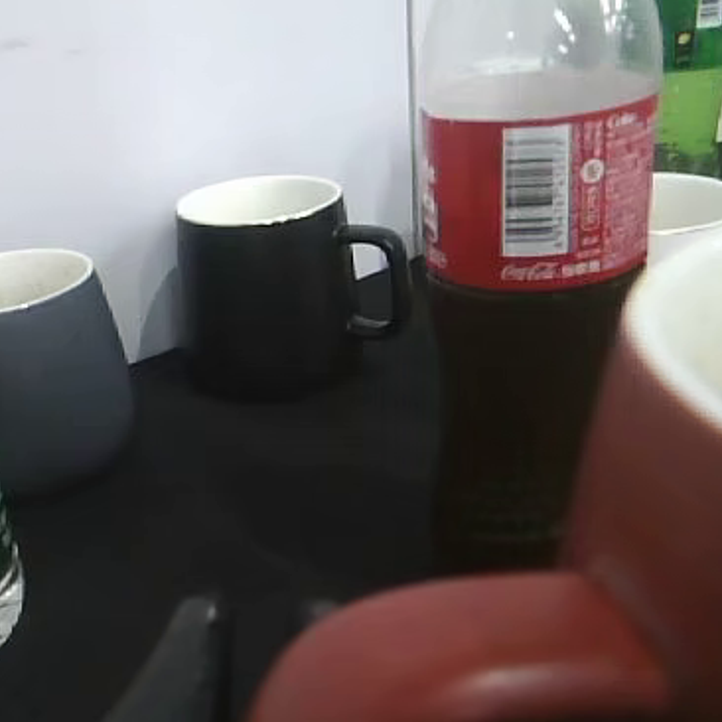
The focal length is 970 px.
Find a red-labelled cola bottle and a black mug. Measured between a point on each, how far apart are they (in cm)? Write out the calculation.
Red-labelled cola bottle: at (541, 58), depth: about 23.4 cm
Black mug: at (279, 328), depth: about 43.3 cm
Gap across the image: about 7.2 cm
Depth gap = 43.3 - 23.4 = 19.9 cm
Straight-line distance = sqrt(gap across the image^2 + depth gap^2) = sqrt(7.2^2 + 19.9^2) = 21.2 cm
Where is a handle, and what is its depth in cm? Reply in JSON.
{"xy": [365, 328], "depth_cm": 44.6}
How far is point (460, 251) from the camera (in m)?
0.254
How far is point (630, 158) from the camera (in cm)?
23.7
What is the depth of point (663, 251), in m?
0.347
